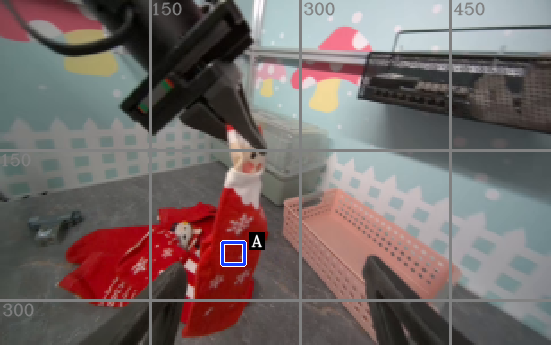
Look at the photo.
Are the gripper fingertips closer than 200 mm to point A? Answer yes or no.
yes

